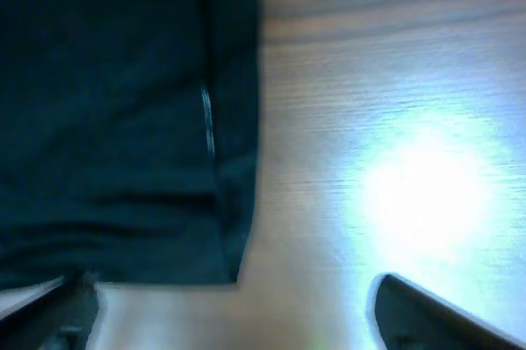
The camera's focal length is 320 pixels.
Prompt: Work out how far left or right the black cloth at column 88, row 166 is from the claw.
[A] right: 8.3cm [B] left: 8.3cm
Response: B

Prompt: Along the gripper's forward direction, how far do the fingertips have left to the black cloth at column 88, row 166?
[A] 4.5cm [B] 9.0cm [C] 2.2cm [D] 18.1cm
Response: B

